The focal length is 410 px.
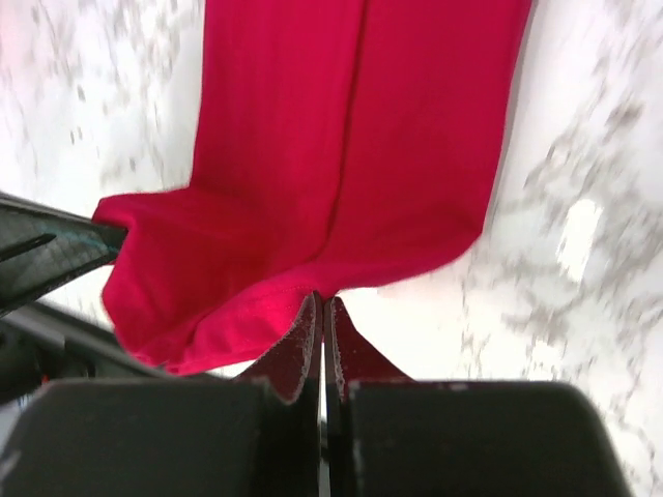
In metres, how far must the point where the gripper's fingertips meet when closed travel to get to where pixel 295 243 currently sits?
0.118

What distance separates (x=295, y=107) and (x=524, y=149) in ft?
0.448

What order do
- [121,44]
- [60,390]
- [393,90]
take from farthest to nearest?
1. [121,44]
2. [393,90]
3. [60,390]

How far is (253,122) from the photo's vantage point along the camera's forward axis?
0.270 metres

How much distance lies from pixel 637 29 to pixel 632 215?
0.280 feet

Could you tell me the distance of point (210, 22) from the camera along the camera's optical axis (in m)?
0.268

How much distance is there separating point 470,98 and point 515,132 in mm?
29

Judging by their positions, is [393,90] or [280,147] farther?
[280,147]

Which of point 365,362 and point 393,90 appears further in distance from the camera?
point 393,90

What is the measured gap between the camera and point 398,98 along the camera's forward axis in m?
0.227

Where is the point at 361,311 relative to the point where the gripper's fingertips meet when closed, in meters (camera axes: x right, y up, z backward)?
(0.023, -0.020, -0.122)

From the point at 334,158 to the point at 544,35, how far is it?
0.413 feet

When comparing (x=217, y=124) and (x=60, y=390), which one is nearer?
(x=60, y=390)

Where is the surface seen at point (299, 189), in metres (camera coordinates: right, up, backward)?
(-0.019, 0.038, -0.262)

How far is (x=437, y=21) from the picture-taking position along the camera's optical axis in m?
0.210

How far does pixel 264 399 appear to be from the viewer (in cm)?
3.7

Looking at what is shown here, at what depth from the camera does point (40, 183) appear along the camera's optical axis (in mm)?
398

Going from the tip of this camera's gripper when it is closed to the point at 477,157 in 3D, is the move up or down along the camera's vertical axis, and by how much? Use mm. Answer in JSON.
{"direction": "up", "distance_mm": 70}

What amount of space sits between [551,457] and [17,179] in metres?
0.520

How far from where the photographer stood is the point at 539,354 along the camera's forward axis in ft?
0.748

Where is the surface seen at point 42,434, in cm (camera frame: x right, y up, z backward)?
(-2.3, -1.5, -3.1)

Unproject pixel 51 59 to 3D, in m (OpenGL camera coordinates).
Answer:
(-0.249, 0.170, -0.358)

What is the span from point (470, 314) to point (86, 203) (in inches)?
13.66

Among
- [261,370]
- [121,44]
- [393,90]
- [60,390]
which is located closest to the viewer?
[60,390]

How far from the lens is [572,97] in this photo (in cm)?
19.8

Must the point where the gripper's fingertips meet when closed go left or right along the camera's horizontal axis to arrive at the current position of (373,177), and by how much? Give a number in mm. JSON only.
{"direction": "right", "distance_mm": 28}

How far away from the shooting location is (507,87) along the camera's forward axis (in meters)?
0.204
